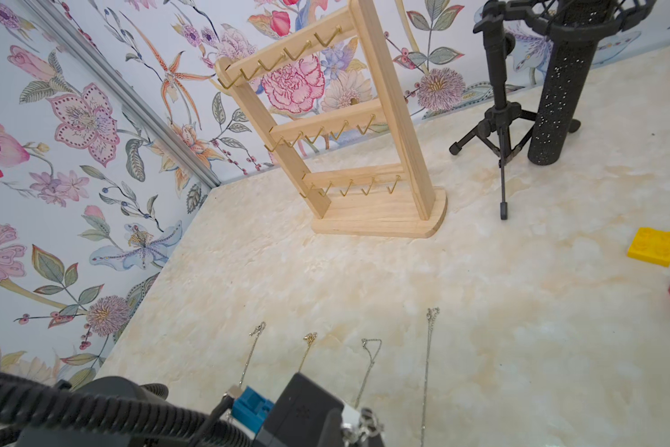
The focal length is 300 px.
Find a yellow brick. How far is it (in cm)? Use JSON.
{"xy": [654, 244], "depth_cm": 29.5}
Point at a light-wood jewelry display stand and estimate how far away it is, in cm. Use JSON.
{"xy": [388, 210], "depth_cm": 49.6}
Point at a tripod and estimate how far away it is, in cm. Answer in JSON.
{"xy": [499, 42], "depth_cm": 32.4}
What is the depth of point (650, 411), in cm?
24.1
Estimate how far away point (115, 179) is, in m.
0.764
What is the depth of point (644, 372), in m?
0.256
